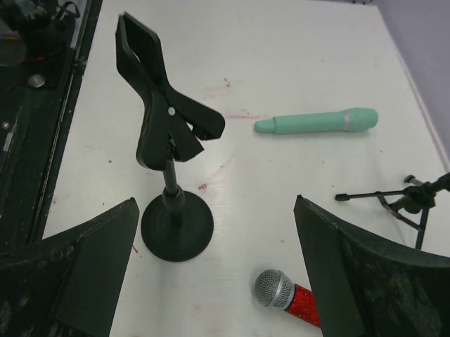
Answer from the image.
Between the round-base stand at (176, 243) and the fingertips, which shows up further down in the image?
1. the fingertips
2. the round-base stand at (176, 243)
2.

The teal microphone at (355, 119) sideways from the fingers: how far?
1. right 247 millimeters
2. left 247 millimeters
1.

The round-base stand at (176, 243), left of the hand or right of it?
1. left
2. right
1.

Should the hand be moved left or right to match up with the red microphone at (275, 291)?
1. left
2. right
2.

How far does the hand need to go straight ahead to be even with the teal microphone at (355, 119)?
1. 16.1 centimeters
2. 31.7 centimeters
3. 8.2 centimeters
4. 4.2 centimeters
2.

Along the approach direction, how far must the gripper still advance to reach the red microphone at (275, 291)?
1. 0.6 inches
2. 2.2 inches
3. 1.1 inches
3.

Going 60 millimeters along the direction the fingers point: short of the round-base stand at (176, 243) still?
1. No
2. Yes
2.

